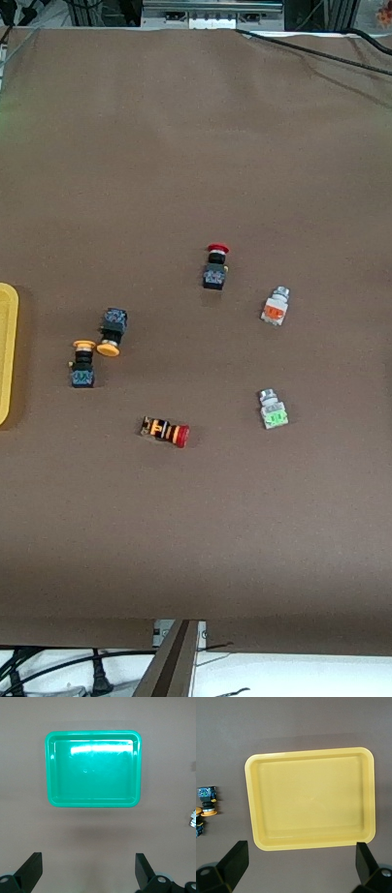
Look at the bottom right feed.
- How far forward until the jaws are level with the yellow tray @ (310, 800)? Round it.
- about 0.35m
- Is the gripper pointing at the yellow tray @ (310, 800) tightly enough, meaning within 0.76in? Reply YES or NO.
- NO
